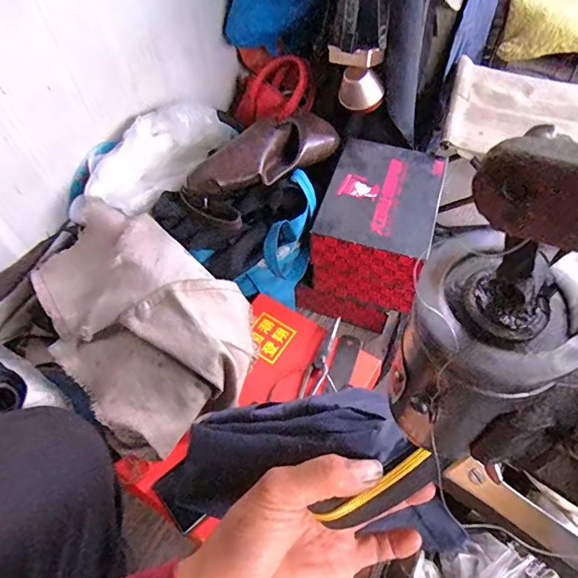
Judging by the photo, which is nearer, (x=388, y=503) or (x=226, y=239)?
(x=388, y=503)

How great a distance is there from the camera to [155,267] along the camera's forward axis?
588mm

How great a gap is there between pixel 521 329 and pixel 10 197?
2.127 feet

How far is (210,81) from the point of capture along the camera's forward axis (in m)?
0.809

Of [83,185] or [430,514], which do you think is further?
[83,185]

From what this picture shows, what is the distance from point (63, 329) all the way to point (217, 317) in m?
0.202

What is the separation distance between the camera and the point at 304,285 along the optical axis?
0.728m

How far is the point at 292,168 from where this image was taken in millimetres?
629

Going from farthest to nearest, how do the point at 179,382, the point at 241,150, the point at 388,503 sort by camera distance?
the point at 241,150, the point at 179,382, the point at 388,503

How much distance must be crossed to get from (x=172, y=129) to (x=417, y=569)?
2.152 ft

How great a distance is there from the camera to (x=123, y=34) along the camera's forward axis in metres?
0.613

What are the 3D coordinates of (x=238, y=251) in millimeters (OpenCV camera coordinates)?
(-69, -52, 633)

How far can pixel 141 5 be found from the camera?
2.009 ft

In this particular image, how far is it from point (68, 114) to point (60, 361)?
0.328m

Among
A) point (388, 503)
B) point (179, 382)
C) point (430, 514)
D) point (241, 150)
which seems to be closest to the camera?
point (388, 503)

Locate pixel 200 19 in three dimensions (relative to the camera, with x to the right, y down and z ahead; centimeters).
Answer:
(-13.8, -42.4, 71.5)

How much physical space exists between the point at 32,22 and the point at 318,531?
0.596 m

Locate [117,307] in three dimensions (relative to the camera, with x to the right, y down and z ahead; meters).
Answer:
(-0.218, 0.023, 0.593)

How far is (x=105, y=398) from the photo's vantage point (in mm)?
561

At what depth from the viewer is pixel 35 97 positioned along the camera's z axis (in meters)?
0.570

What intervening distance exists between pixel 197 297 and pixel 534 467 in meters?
0.455

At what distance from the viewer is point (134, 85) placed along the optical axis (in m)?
0.676
